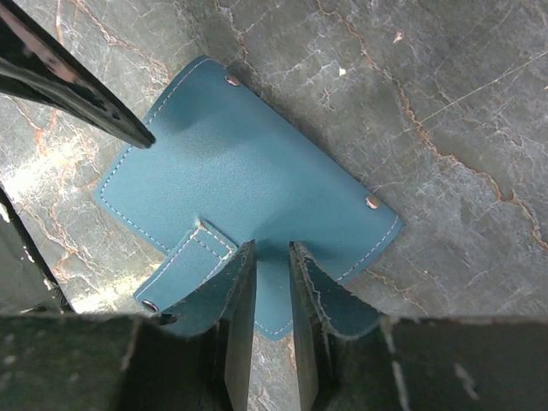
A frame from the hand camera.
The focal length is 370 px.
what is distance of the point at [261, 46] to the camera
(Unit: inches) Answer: 6.1 inches
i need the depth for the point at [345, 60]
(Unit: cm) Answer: 14.8 centimeters
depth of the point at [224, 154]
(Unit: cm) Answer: 14.4 centimeters
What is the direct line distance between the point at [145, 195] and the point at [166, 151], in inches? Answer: 0.8 inches
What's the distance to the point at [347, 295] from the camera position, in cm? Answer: 9.0 centimeters
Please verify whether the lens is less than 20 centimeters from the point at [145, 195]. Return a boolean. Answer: True
